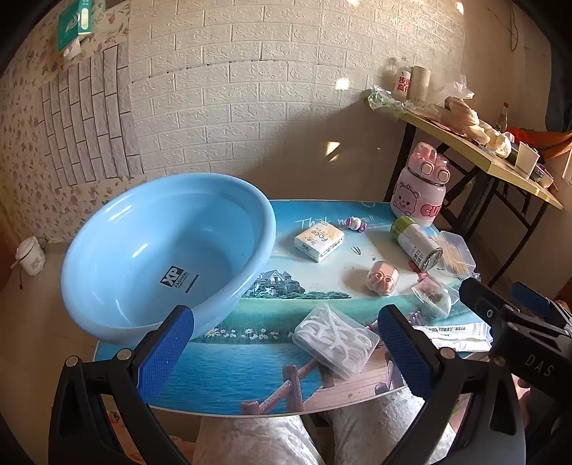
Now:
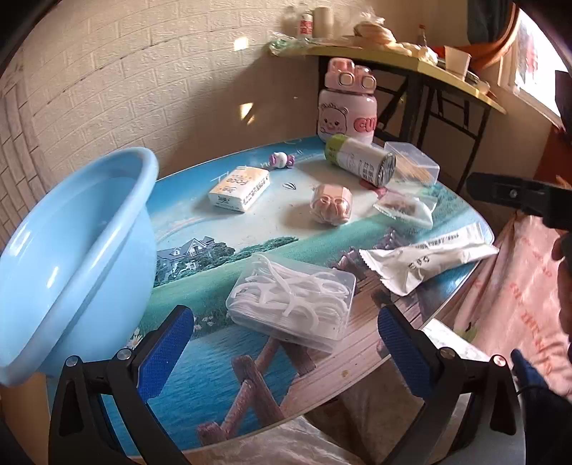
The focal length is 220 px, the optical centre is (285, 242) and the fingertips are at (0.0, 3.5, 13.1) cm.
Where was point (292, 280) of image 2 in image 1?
[340, 328]
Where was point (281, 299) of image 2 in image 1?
[330, 338]
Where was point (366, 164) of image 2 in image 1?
[418, 251]
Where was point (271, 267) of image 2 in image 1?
[330, 314]
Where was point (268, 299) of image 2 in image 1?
[322, 335]
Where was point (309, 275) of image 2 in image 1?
[352, 328]
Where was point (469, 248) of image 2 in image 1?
[468, 341]
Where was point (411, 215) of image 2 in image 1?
[436, 303]
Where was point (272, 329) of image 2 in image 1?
[317, 354]
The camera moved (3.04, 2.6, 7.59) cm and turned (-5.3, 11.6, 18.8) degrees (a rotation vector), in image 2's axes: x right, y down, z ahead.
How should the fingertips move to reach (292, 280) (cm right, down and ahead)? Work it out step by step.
In image 1: (340, 328)
Lens distortion: too large to triangulate
Estimated depth ≈ 14.4 cm
Right of the camera = (x - centre x) * depth / focal length = (292 - 285) * 14.4 / 220 = 0.5 cm
Down from the camera = (y - centre y) * depth / focal length = (280 - 242) * 14.4 / 220 = 2.5 cm
Offset = (right, down, depth) - fingertips = (0.5, 2.5, 14.4) - (0.0, 3.5, 13.1) = (0.5, -1.0, 1.3) cm
Between the fingers? no
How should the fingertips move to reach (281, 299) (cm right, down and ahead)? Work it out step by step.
In image 1: (330, 338)
Lens distortion: too large to triangulate
Estimated depth ≈ 13.5 cm
Right of the camera = (x - centre x) * depth / focal length = (281 - 285) * 13.5 / 220 = -0.2 cm
Down from the camera = (y - centre y) * depth / focal length = (299 - 242) * 13.5 / 220 = 3.5 cm
Offset = (right, down, depth) - fingertips = (-0.2, 3.5, 13.5) - (0.0, 3.5, 13.1) = (-0.2, 0.0, 0.4) cm
Between the fingers? yes
